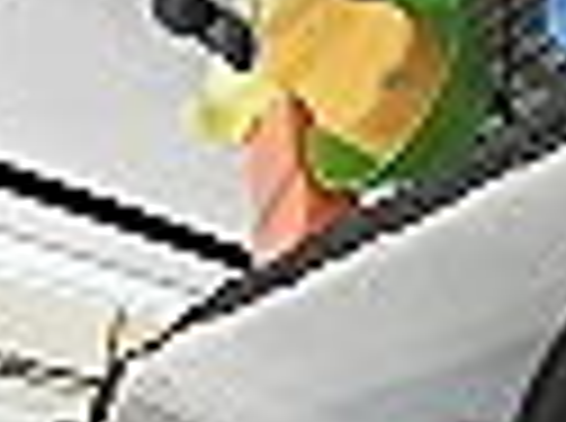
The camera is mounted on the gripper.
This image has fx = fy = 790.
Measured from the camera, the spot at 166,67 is 1.22 m away.
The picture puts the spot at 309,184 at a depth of 0.75 m.
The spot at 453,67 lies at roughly 0.60 m from the camera.
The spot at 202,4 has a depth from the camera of 0.85 m.
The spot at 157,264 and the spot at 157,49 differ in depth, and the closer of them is the spot at 157,49.
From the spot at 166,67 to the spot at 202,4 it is 0.38 m.
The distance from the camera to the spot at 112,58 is 1.21 m.
